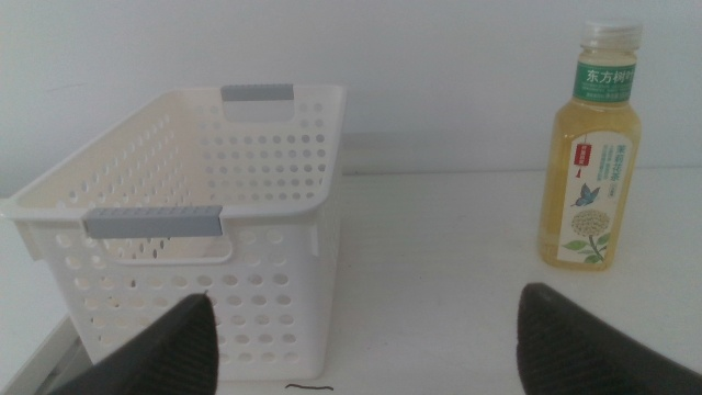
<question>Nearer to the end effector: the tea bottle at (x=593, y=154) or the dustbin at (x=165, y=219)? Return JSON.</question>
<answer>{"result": "dustbin"}</answer>
